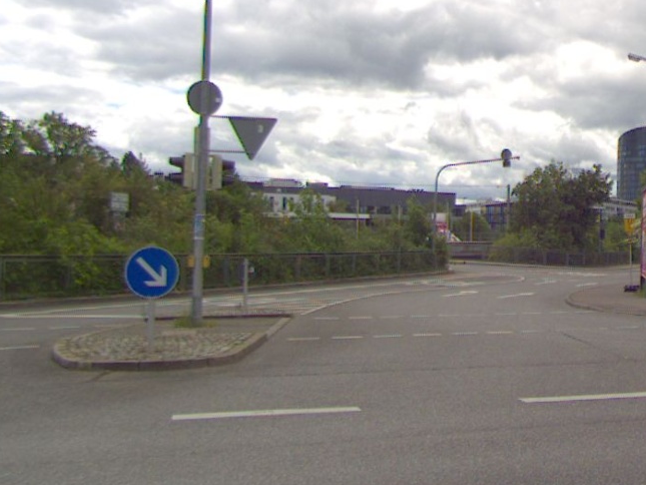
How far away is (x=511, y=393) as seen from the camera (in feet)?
30.1

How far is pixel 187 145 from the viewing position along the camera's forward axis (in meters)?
18.5

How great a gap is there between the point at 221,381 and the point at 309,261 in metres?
30.3

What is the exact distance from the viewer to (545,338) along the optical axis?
14.6 meters

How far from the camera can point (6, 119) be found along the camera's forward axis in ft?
98.1

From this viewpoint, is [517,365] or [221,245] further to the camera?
[221,245]

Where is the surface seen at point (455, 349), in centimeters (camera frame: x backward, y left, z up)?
(-1302, -173, -136)

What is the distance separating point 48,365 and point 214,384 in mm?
2777

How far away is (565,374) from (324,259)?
31393 mm

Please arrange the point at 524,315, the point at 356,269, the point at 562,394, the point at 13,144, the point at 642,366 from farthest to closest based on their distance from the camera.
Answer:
the point at 356,269
the point at 13,144
the point at 524,315
the point at 642,366
the point at 562,394

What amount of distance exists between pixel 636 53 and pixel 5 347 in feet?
114

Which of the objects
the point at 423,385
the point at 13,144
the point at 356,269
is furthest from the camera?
the point at 356,269

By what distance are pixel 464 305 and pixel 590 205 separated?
55678 mm

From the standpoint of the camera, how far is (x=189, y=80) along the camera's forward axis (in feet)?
60.2

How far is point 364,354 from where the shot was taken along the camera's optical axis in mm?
12663

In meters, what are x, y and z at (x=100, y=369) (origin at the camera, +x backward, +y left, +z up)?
(-11.63, 2.28, -1.30)

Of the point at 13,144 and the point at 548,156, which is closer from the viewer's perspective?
the point at 13,144

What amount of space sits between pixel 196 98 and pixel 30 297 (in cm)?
1045

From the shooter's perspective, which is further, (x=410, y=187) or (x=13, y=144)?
(x=410, y=187)

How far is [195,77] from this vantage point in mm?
18329

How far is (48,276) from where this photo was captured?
2854 centimetres

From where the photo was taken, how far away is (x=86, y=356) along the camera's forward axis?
12.0 m

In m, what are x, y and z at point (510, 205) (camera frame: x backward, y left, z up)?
(-73.81, -13.97, 2.64)
